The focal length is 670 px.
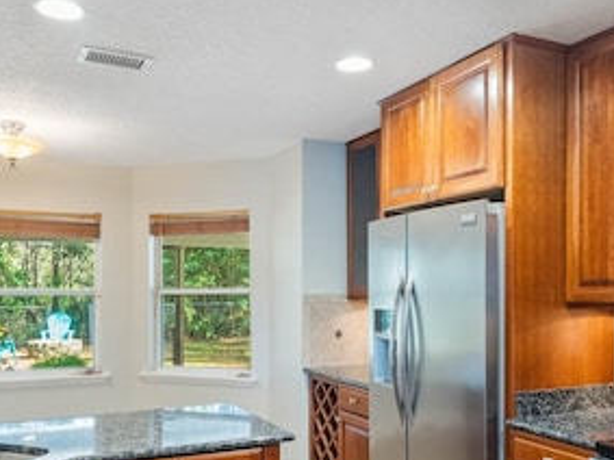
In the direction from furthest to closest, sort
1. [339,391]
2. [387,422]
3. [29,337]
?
[29,337]
[339,391]
[387,422]

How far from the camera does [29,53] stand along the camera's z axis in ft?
9.25

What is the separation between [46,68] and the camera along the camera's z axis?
3007 mm

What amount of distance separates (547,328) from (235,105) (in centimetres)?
195

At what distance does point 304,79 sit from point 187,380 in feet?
9.17

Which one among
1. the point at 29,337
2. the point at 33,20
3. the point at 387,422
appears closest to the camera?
the point at 33,20

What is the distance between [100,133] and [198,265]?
1417mm

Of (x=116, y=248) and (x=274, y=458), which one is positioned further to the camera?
(x=116, y=248)

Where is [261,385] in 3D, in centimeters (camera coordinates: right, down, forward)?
(-34, 116, 482)

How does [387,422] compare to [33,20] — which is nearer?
[33,20]

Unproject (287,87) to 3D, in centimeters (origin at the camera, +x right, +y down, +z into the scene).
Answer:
(-9, -67, 330)

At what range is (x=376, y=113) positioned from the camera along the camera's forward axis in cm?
379

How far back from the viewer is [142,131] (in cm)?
416

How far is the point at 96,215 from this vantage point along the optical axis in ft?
17.2

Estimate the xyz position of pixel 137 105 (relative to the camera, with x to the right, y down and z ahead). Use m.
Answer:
(-0.89, -0.64, 3.58)

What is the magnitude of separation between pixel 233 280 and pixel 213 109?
70.1 inches

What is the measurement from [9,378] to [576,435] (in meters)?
4.10

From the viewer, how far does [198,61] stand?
2918mm

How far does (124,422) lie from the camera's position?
8.16 ft

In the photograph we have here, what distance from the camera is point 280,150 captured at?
4.77 metres

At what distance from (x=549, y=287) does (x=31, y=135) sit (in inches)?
126

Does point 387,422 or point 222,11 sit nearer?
point 222,11

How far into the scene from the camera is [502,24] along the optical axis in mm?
2558
